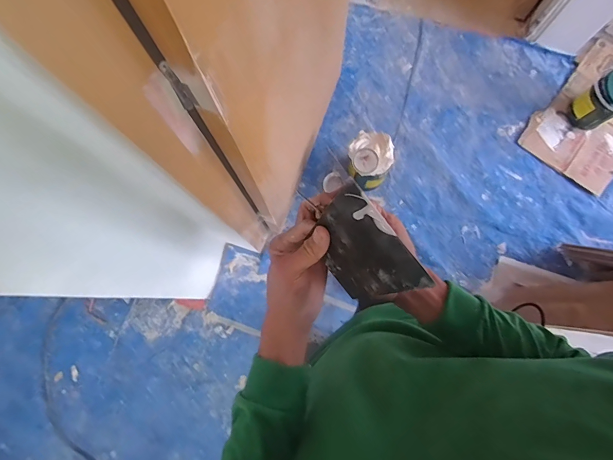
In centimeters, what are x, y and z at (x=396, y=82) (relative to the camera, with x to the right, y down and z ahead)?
(42.1, -69.2, 168.3)

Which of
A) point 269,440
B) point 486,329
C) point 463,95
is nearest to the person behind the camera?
point 269,440

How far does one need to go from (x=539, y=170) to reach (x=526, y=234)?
0.30 metres

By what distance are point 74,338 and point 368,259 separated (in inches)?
59.92

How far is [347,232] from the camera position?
1.056ft

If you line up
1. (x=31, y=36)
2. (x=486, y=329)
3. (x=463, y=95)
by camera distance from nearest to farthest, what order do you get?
(x=31, y=36)
(x=486, y=329)
(x=463, y=95)

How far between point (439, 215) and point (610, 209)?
2.427ft

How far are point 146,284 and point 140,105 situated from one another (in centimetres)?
60.4

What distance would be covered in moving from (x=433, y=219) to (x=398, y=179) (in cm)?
22.7

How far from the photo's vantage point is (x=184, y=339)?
143.5cm

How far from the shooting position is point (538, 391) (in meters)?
0.25

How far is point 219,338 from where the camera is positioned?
1.45m

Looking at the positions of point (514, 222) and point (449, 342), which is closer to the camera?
point (449, 342)

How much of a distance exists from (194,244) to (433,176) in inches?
41.73

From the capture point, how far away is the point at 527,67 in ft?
5.60

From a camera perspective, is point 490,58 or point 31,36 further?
point 490,58

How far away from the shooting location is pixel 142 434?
1.34m

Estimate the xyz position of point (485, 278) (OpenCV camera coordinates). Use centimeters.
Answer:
(74.1, 19.9, 148.7)

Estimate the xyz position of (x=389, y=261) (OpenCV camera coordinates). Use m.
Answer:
(0.071, 0.027, 0.309)

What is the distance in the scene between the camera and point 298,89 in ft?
3.31

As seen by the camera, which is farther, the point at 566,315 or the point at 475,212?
the point at 475,212

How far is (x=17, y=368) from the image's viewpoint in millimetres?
1417

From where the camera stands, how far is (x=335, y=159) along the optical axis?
5.264ft
